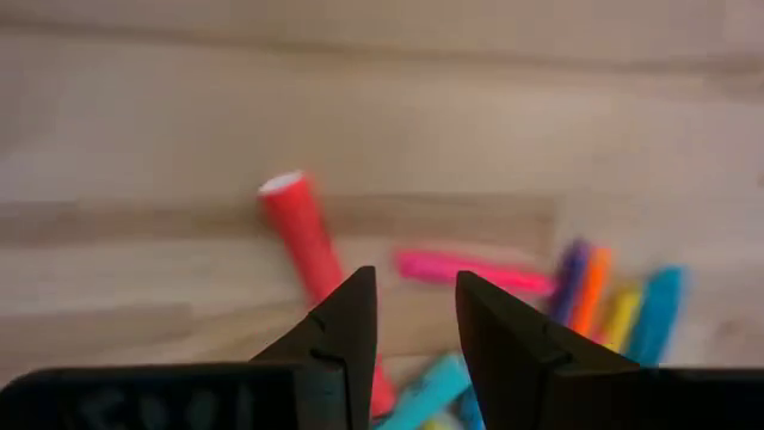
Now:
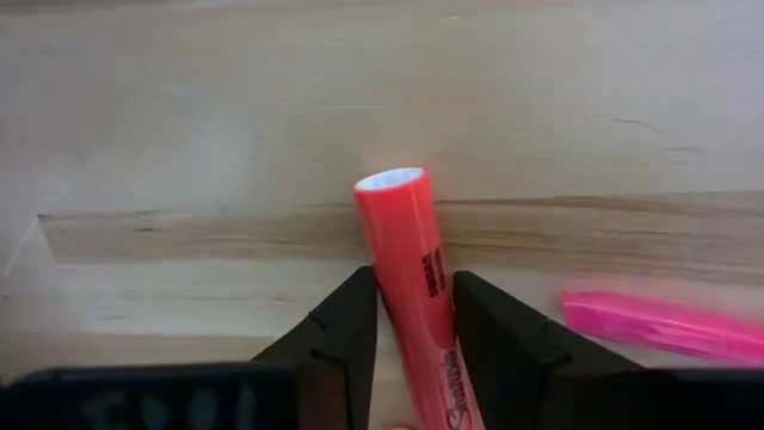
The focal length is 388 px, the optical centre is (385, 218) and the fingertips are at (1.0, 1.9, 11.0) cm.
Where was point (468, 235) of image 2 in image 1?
[336, 217]
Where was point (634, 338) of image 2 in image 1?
[437, 276]
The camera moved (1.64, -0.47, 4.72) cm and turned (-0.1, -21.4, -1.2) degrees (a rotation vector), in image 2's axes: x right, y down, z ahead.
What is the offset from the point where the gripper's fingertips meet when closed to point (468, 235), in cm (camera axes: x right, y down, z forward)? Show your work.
Match in image 1: (336, 217)
Lens distortion: small
Corrected for the turn = (336, 217) rotated by (0.1, 21.4, 1.2) degrees = (483, 217)
Parallax in y = 217 - 235 = -18 px
Pixels from centre = 217 - 218 = -1 px
Depth = (focal length * move down - pixels from centre * move ahead) / parallax = (388 * (-0.47) - (-1) * 4.72) / (-18) = (-182.36 - (-4.72)) / (-18) = -177.64 / (-18) = 9.9 cm
Right of the camera = (x - centre x) * depth / focal length = (468 - 385) * 9.9 / 388 = 2.1 cm
Down from the camera = (y - centre y) * depth / focal length = (235 - 218) * 9.9 / 388 = 0.4 cm
Offset = (right, down, depth) - fingertips = (2.1, 0.4, 9.9) - (1.0, 1.9, 11.0) = (1.1, -1.5, -1.1) cm
Between the fingers? maybe
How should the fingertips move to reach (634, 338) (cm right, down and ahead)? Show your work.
Match in image 1: (437, 276)
Lens distortion: small
Corrected for the turn = (437, 276) rotated by (0.1, 21.4, 1.2) degrees = (599, 286)
Parallax in y = 286 - 338 = -52 px
Pixels from centre = 286 - 218 = 68 px
Depth = (focal length * move down - pixels from centre * move ahead) / parallax = (388 * (-0.47) - 68 * 4.72) / (-52) = (-182.36 - 320.96) / (-52) = -503.32 / (-52) = 9.7 cm
Right of the camera = (x - centre x) * depth / focal length = (634 - 385) * 9.7 / 388 = 6.2 cm
Down from the camera = (y - centre y) * depth / focal length = (338 - 218) * 9.7 / 388 = 3.0 cm
Offset = (right, down, depth) - fingertips = (6.2, 3.0, 9.7) - (1.0, 1.9, 11.0) = (5.2, 1.1, -1.3) cm
Between the fingers? no
